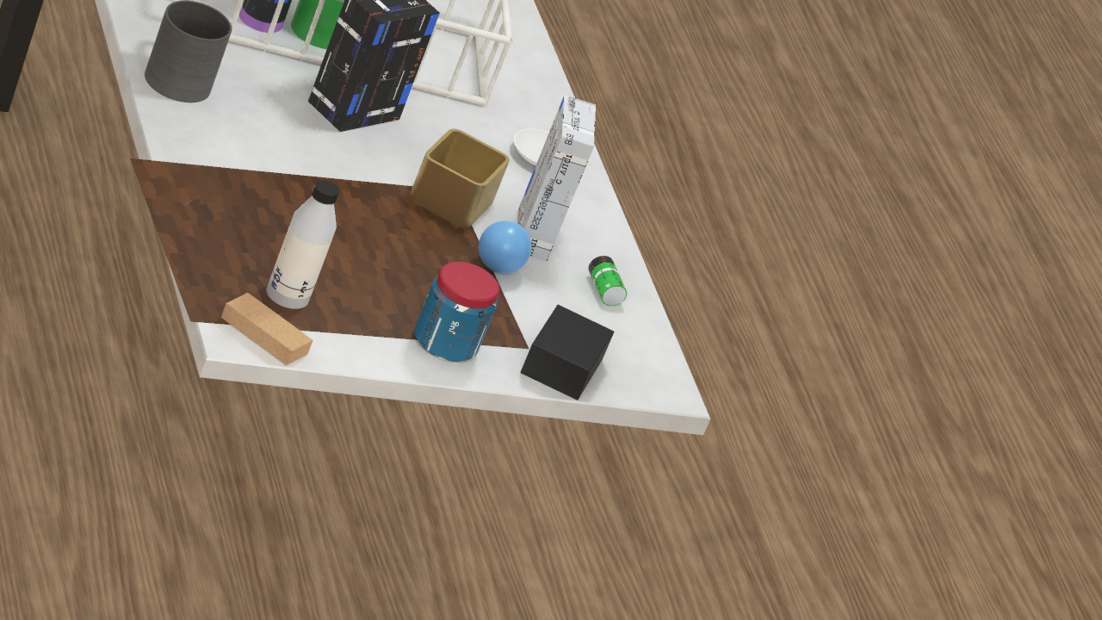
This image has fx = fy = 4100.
**Length of the box at <557, 174> (longest side)?**
Around 0.19 meters, longest side.

**Give me the direct distance from the mug at <188, 51> to the bin at <459, 177>.**
About 0.37 meters.

